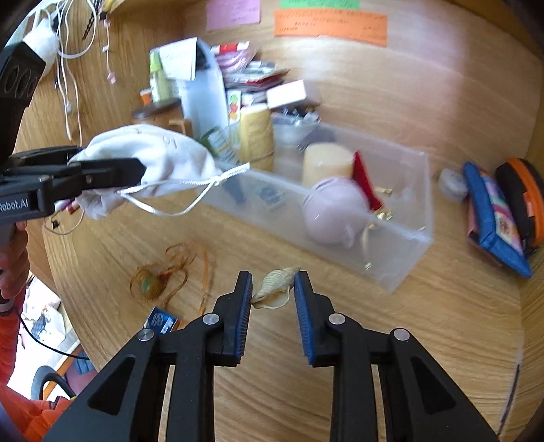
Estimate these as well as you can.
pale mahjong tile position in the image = Not in this picture.
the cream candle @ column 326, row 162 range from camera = 0.202 m.
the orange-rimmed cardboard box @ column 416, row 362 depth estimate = Orange-rimmed cardboard box not visible.
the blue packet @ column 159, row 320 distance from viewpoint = 0.148 m.
